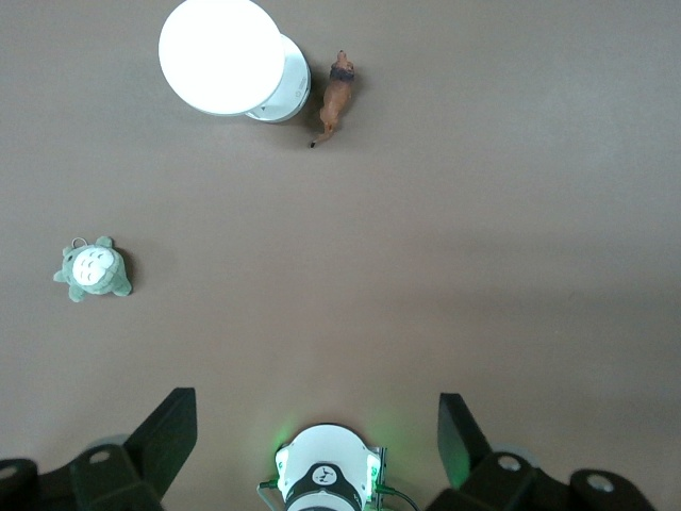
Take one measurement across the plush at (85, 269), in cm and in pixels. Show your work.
Physical size: about 11.0 cm
Opposite edges: (56, 273), (123, 264)
Size in pixels = sqrt((123 - 56)^2 + (273 - 264)^2) = 68 px
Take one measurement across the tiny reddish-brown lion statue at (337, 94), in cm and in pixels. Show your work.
Physical size: about 11.6 cm
Opposite edges: (325, 140), (347, 60)
Size in pixels = sqrt((347 - 325)^2 + (140 - 60)^2) = 83 px
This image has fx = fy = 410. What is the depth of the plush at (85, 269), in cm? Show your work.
Depth = focal length * physical size / size in pixels = 410 * 11.0 / 68 = 66.3 cm
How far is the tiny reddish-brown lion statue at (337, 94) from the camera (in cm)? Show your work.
Depth = focal length * physical size / size in pixels = 410 * 11.6 / 83 = 57.3 cm
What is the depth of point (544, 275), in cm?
65.8
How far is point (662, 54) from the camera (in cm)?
57.7
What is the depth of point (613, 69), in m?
0.583
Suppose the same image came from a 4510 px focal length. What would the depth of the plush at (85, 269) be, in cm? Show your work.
Depth = focal length * physical size / size in pixels = 4510 * 11.0 / 68 = 729.6 cm
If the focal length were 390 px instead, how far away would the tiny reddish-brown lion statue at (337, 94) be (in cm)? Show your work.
Depth = focal length * physical size / size in pixels = 390 * 11.6 / 83 = 54.5 cm
